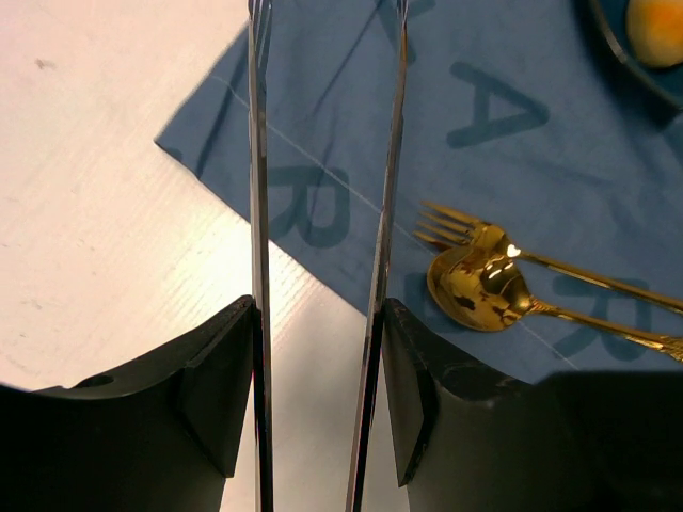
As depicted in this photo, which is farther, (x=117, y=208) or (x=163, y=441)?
(x=117, y=208)

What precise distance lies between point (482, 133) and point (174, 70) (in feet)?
0.599

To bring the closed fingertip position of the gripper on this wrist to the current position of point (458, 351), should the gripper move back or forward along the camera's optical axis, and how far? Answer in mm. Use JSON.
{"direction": "back", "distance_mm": 55}

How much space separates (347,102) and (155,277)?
0.147 metres

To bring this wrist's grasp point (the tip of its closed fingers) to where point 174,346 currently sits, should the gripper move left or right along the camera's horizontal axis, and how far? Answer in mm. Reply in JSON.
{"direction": "left", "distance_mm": 32}

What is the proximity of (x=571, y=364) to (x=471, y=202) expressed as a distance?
0.105 meters

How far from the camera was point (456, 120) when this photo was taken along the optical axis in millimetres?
239

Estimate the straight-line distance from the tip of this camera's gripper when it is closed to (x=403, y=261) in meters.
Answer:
0.094

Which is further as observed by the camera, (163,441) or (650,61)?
(650,61)

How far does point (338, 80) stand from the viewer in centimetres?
24.0

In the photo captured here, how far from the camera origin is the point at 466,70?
24.1 cm

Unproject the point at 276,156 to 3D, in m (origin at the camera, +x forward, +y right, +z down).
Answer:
(0.235, -0.032, -0.058)

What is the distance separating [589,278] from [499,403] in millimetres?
228

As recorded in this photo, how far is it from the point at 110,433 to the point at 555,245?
9.37 inches

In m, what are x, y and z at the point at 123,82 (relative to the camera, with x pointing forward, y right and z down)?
(0.243, -0.123, -0.104)

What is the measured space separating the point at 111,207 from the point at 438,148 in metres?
0.189

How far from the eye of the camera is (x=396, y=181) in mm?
236

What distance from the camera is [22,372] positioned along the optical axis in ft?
0.754

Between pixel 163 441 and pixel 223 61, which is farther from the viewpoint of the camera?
pixel 223 61

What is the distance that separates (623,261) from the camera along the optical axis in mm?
233

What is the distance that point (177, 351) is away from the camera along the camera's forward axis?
0.309ft

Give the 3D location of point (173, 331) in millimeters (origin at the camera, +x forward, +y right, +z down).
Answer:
(231, -89, 39)

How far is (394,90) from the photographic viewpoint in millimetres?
240

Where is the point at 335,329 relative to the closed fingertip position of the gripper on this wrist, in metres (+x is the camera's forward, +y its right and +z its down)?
(0.082, 0.007, 0.021)

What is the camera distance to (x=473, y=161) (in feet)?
0.778
